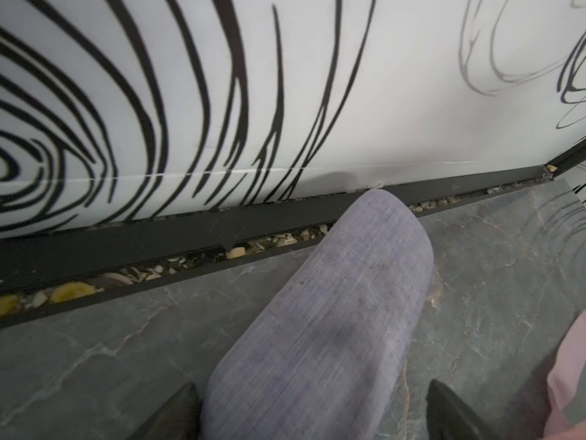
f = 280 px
Input: In this wrist-camera image, is the pink strap located at 571,361 farther from the camera than the grey-lilac fabric case located at 321,327 or closer to it?
Output: farther
Input: Tell me: which way should the gripper move sideways to avoid the pink strap located at 571,361, left or right?
Output: left
Input: The pink strap located at 571,361 is the destination. Which way should the grey-lilac fabric case located at 321,327 be pushed: left or right?
Output: right
